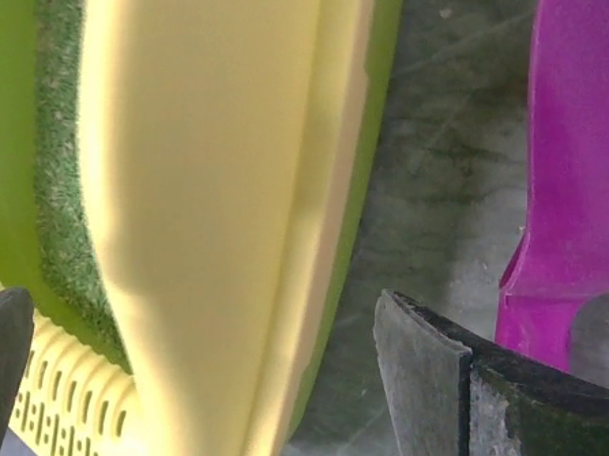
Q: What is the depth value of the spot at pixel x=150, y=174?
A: 0.142 meters.
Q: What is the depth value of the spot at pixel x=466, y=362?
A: 0.100 meters.
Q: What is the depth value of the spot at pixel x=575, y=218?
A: 0.169 meters.
